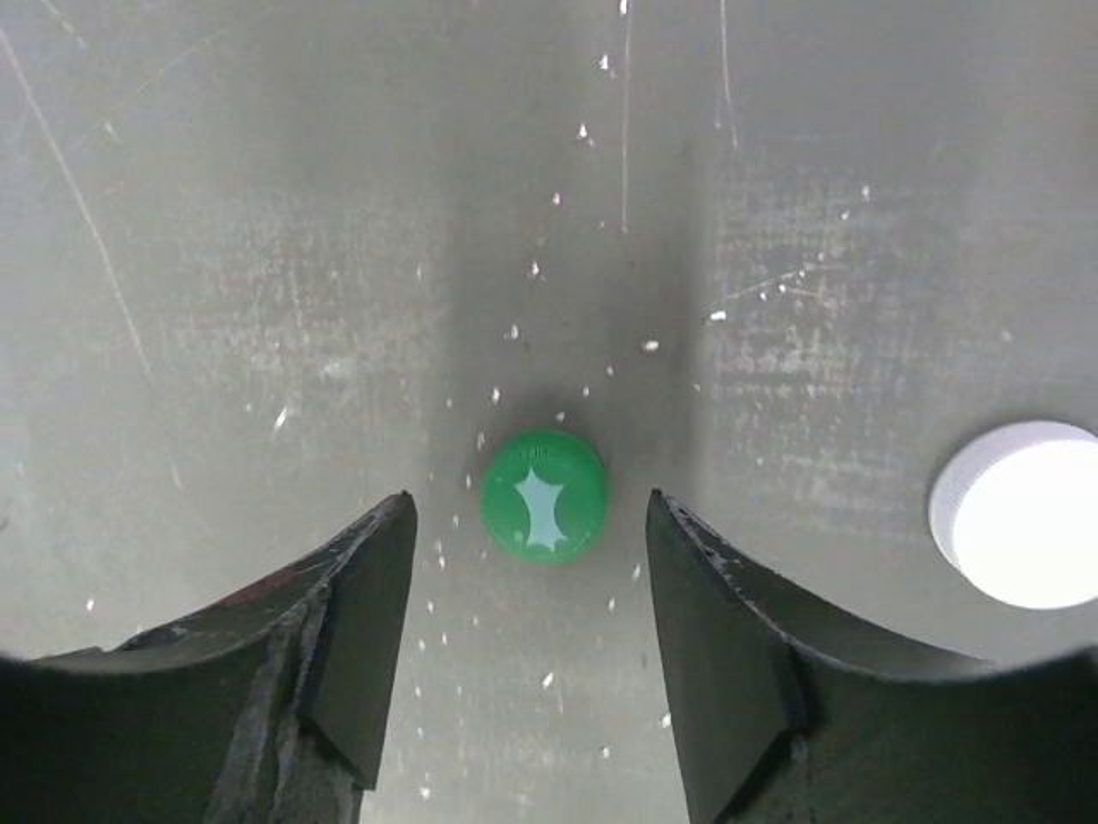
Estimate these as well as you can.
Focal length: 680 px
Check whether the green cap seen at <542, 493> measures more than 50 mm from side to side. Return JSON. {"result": false}
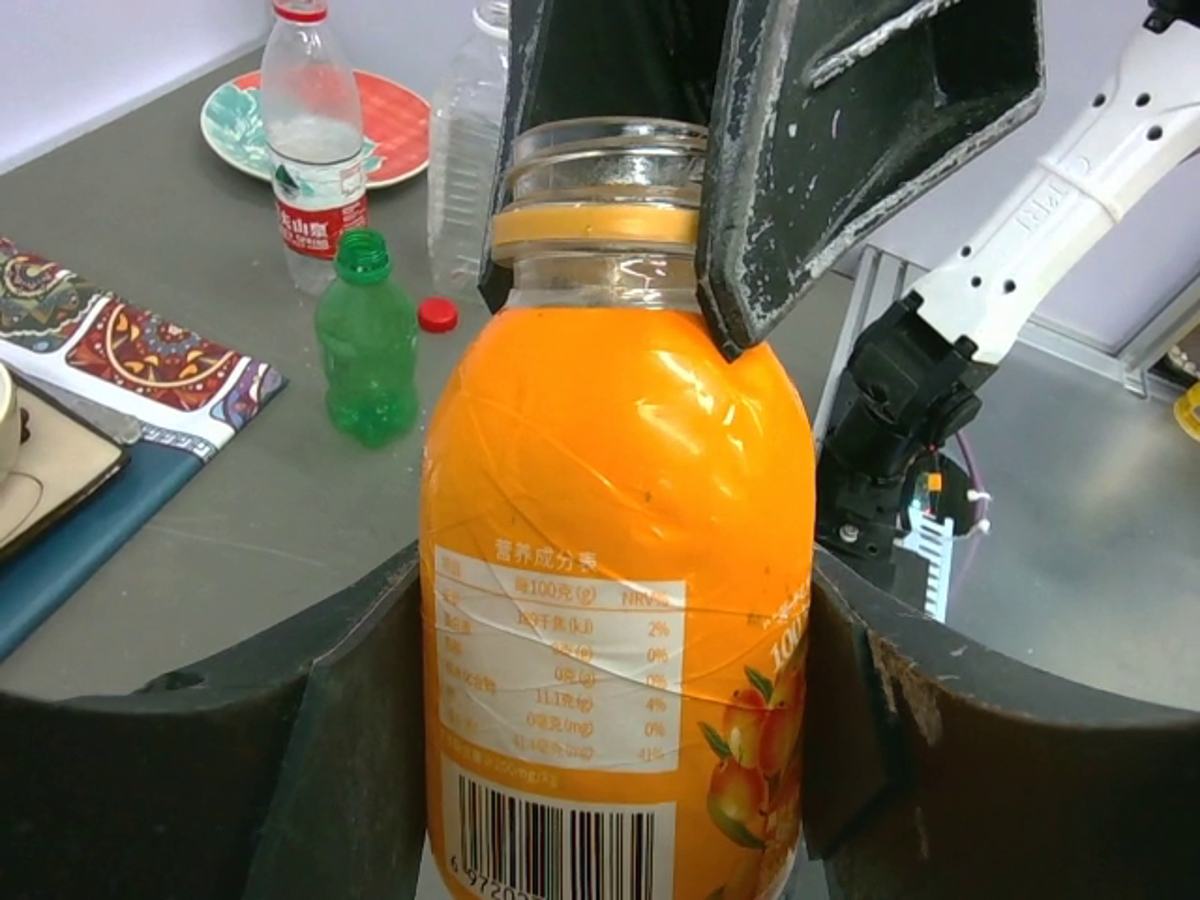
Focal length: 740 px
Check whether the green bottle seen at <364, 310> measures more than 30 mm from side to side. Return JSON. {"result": true}
